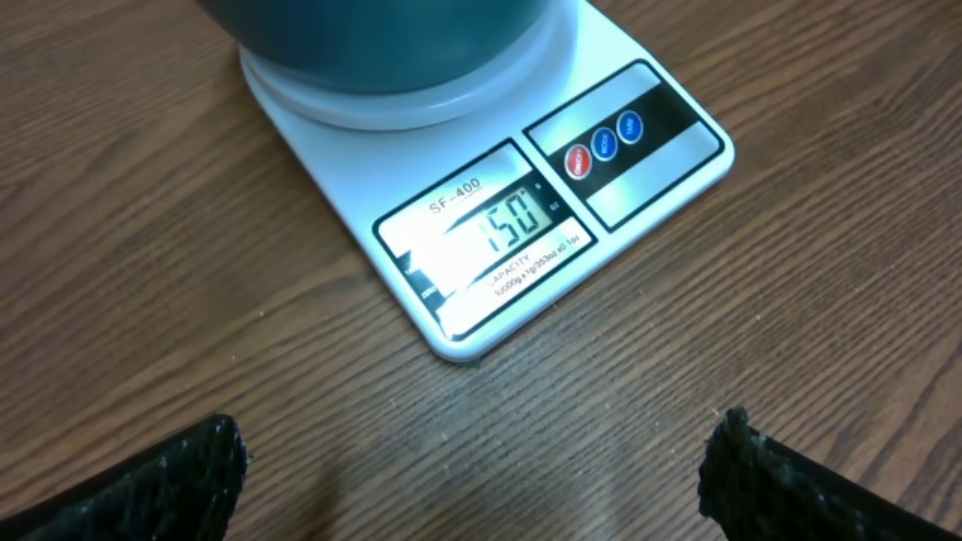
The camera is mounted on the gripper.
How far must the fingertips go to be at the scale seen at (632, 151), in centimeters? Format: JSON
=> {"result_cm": 14.5}
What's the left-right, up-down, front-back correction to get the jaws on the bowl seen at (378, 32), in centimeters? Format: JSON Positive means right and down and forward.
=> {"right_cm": -3.1, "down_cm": -7.3, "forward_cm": 9.1}
